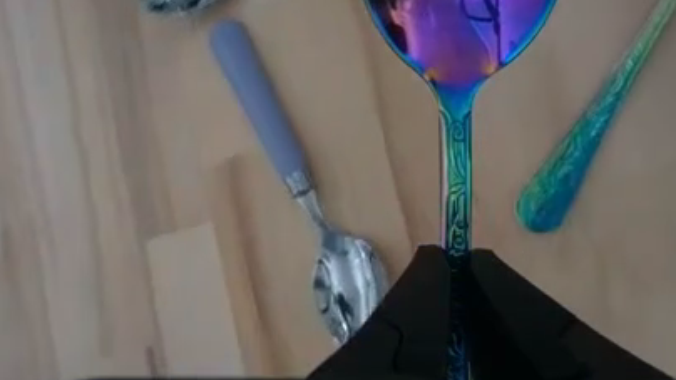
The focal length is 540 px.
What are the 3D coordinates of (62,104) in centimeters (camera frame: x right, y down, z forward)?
(-14.4, -4.5, 30.8)

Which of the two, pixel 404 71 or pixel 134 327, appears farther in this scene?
pixel 134 327

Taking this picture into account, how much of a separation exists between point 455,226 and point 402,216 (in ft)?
0.400

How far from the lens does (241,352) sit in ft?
0.847

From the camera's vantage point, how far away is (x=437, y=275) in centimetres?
9.0

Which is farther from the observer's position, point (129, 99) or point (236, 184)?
point (129, 99)

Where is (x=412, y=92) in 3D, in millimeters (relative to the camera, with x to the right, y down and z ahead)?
(32, -41, 226)

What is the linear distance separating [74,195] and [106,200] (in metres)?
0.022

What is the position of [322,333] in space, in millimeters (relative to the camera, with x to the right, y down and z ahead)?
(-6, 63, 241)

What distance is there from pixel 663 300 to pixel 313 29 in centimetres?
18.3

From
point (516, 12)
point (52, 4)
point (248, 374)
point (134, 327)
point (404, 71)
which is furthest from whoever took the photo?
point (52, 4)

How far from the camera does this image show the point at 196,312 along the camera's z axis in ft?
0.882

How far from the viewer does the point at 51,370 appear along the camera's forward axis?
0.307 metres

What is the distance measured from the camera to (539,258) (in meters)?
0.202

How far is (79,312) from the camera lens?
0.984 feet

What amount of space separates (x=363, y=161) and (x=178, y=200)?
9.8 cm

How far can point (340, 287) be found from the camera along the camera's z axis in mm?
218

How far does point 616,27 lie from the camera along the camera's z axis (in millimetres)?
192

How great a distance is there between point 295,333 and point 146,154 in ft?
0.384

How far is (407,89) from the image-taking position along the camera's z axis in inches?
8.94

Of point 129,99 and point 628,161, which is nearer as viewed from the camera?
point 628,161

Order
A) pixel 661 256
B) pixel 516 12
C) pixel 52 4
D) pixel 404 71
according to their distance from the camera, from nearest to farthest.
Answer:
pixel 516 12 < pixel 661 256 < pixel 404 71 < pixel 52 4

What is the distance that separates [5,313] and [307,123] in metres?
0.206
